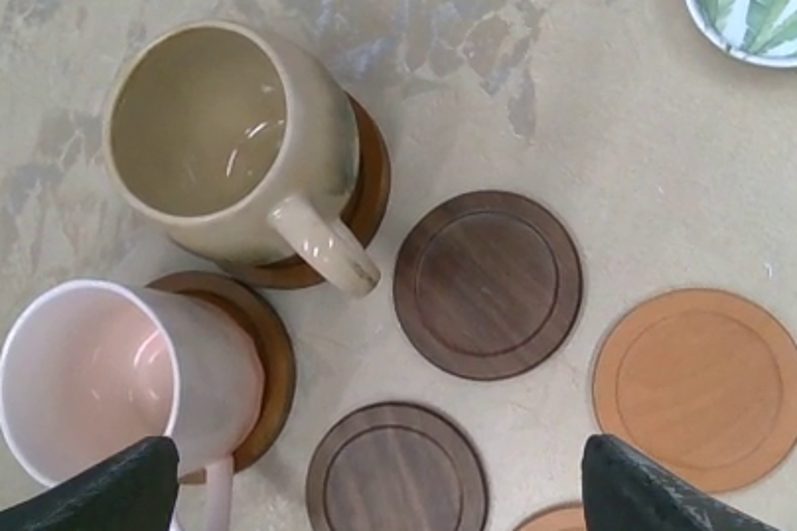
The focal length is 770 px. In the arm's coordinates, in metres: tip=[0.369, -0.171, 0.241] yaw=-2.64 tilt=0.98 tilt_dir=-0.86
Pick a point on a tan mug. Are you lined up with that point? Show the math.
Tan mug: at (233, 131)
Going straight down, the gripper lands at: (532, 433)
Error right in the picture ~ -0.136 m
Error up in the picture ~ 0.144 m
Picture right, in the arm's axes = (cos(yaw), sin(yaw)) = (cos(-2.64), sin(-2.64)) = (-0.877, -0.481)
Picture up, in the arm's axes = (-sin(yaw), cos(yaw)) = (0.481, -0.877)
Move = error right * picture right + error up * picture up = -0.136 * (-0.877, -0.481) + 0.144 * (0.481, -0.877) = (0.189, -0.061) m
Goal = tip + move = (0.369, -0.171) + (0.189, -0.061) = (0.558, -0.232) m
Length of the move = sqrt(0.189**2 + (-0.061)**2) = 0.199 m
Lined up (within 0.02 m)? 0.199 >= 0.02, so no
